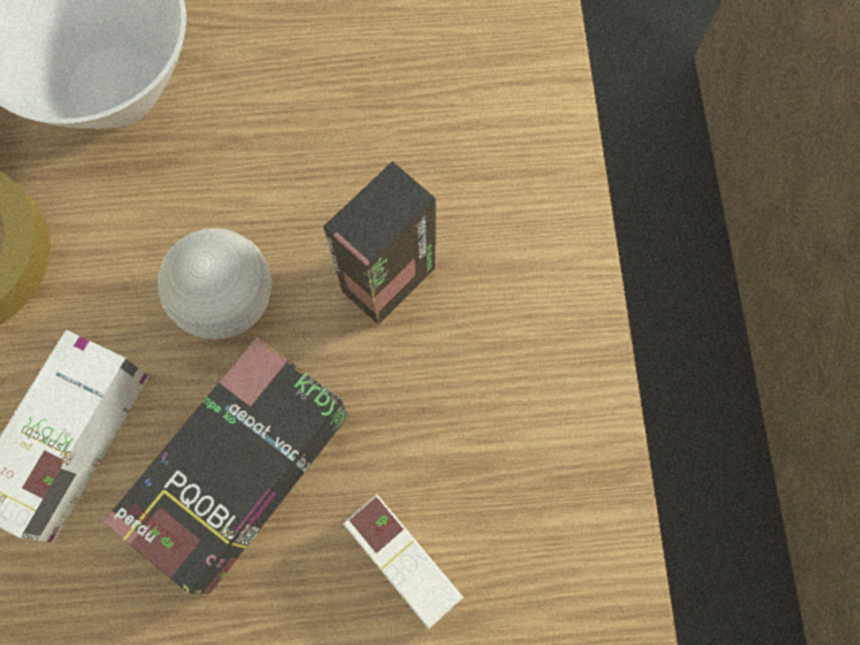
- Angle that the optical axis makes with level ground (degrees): 73
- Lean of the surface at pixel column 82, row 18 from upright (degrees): 29
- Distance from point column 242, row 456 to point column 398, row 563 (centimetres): 10.4
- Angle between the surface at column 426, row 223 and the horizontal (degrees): 90
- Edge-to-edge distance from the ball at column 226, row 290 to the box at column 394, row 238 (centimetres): 4.0
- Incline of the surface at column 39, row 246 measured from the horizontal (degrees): 89
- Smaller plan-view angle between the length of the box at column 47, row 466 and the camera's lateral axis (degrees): 65
